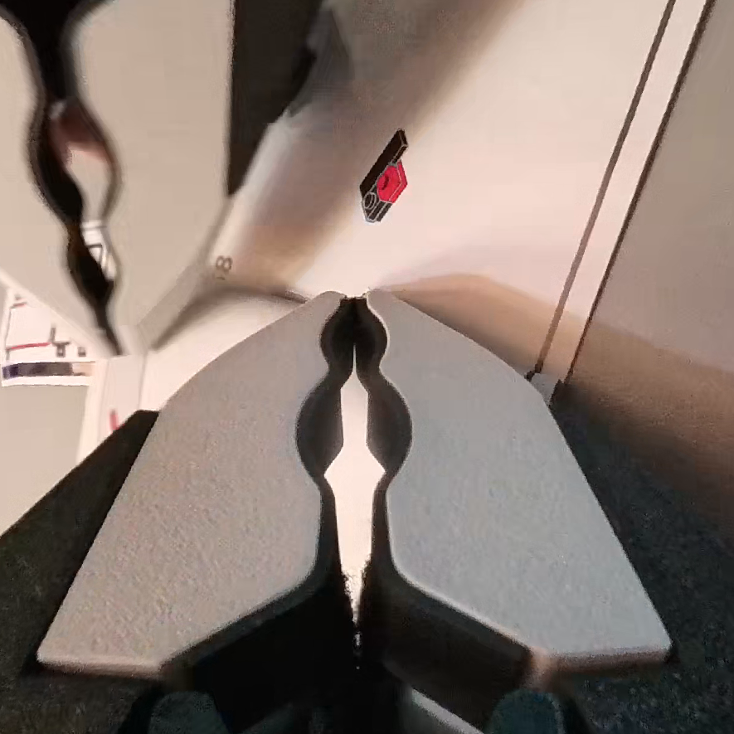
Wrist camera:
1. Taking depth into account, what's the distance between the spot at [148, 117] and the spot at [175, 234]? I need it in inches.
1 inch.
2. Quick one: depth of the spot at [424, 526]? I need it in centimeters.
8 centimeters.
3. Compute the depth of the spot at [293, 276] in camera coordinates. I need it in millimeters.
161 millimeters.
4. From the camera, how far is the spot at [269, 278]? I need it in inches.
7 inches.
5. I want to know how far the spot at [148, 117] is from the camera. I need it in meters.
0.12 meters.
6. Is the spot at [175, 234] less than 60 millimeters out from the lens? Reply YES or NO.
NO.
